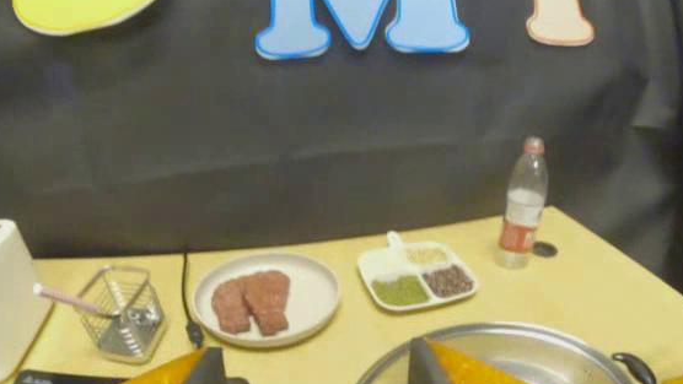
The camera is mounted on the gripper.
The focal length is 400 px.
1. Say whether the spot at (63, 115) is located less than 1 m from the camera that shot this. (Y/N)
Y
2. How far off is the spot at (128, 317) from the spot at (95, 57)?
about 0.422 m
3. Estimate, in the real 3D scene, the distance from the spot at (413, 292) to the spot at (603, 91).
about 0.627 m
